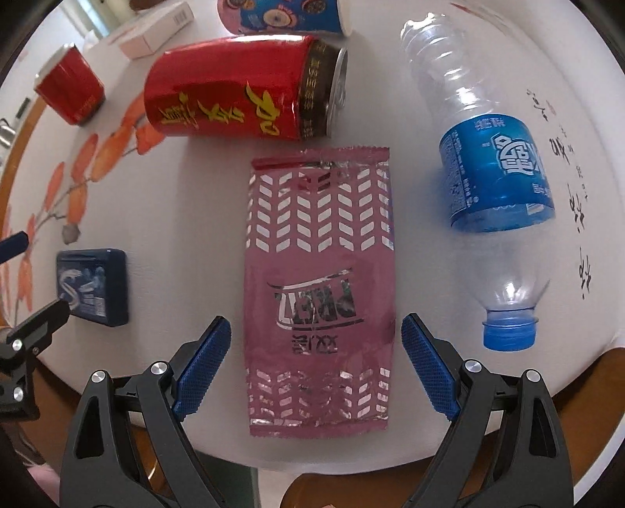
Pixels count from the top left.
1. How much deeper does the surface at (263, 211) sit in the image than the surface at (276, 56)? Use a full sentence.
The extra depth of the surface at (263, 211) over the surface at (276, 56) is 5.7 cm.
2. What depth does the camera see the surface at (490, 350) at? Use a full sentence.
The z-distance from the camera to the surface at (490, 350) is 13.1 cm.
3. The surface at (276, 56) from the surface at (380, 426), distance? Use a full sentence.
Between the surface at (276, 56) and the surface at (380, 426), the distance is 22.0 cm.
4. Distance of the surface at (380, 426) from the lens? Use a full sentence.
Seen from the camera, the surface at (380, 426) lies at a depth of 12.3 cm.
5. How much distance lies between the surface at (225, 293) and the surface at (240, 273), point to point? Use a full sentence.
The segment joining the surface at (225, 293) and the surface at (240, 273) has a length of 1.6 cm.
